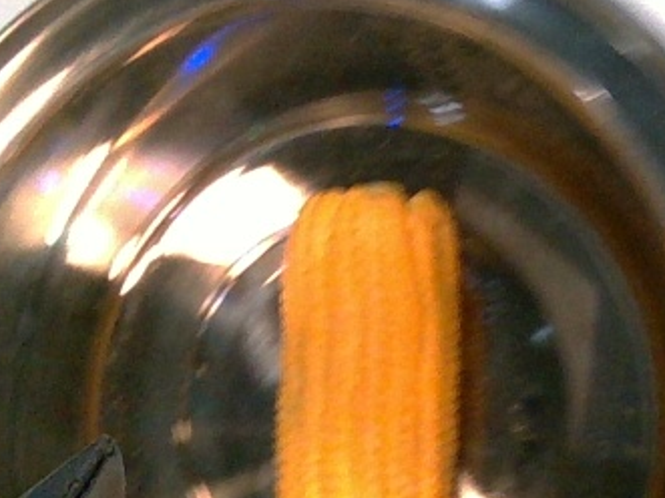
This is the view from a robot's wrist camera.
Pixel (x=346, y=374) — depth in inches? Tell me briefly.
About 9.1 inches.

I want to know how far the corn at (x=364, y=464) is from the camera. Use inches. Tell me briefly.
Maybe 8.8 inches.

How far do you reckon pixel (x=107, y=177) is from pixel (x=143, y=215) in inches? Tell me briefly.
About 0.8 inches, straight-line.

